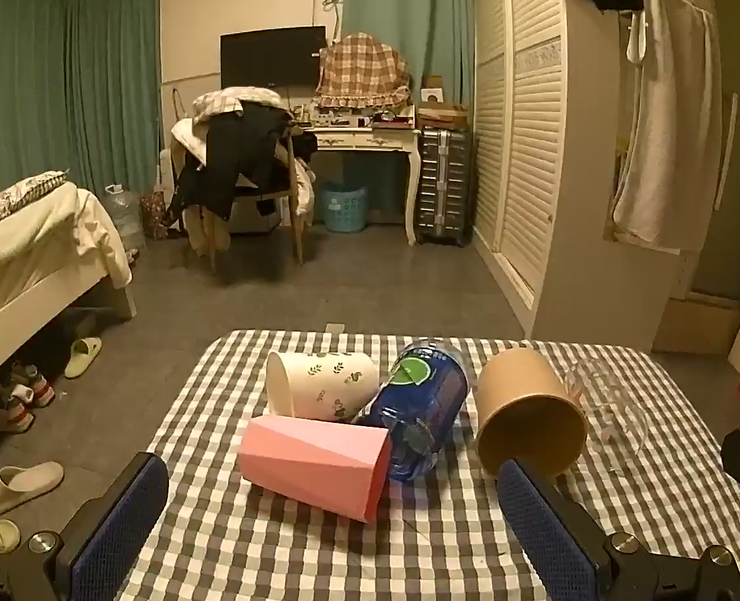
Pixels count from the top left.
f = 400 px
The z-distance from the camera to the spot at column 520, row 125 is 5.5 feet.
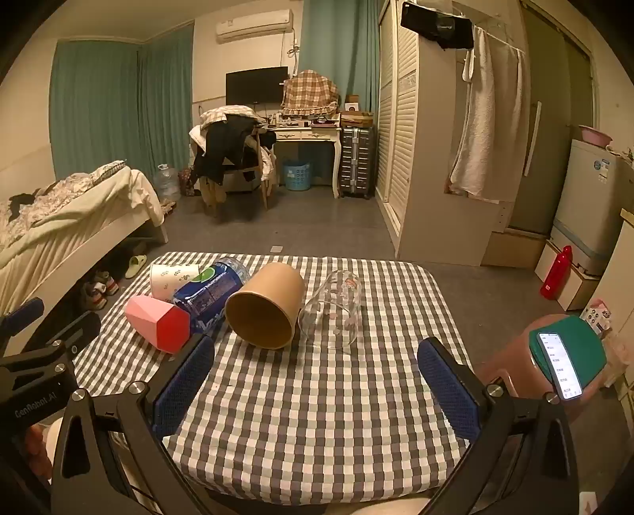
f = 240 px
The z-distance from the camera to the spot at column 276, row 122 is 7.1 feet.
